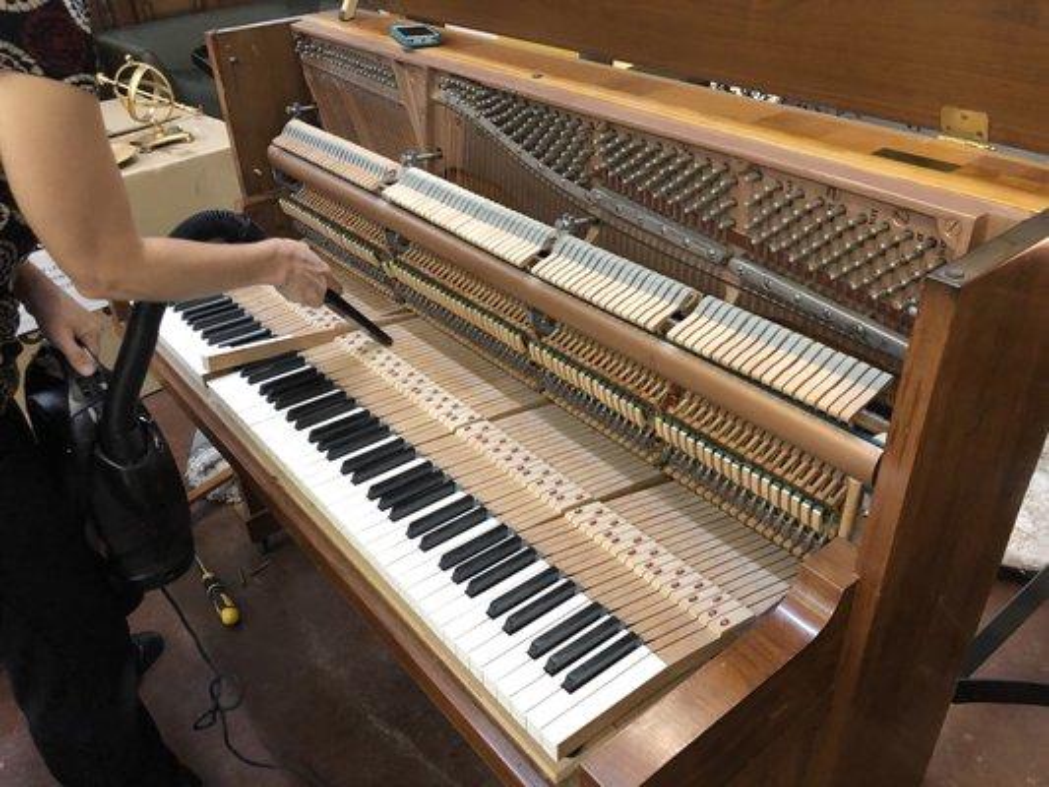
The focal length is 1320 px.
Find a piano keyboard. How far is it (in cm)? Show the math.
Location: (508, 526)
Edges: (252, 364), (709, 656)
Size in the image = sqrt((709 - 252)**2 + (656 - 364)**2) = 542 px
Physical size ~ 66.3 cm
Distance = focal length * physical size / size in the image = 1320 * 66.3 / 542 = 161.5 cm
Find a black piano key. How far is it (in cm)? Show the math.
Location: (601, 662)
Edges: (561, 687), (638, 636)
Size in the image = sqrt((638 - 561)**2 + (687 - 636)**2) = 92 px
Physical size ~ 10.0 cm
Distance = focal length * physical size / size in the image = 1320 * 10.0 / 92 = 143.5 cm
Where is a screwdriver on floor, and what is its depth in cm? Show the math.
Location: (219, 597)
Edges: (197, 557), (235, 624)
Size in the image = sqrt((235 - 197)**2 + (624 - 557)**2) = 77 px
Physical size ~ 14.4 cm
Distance = focal length * physical size / size in the image = 1320 * 14.4 / 77 = 246.9 cm
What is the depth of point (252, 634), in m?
2.47
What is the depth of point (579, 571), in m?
1.55
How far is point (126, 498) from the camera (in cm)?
177.3
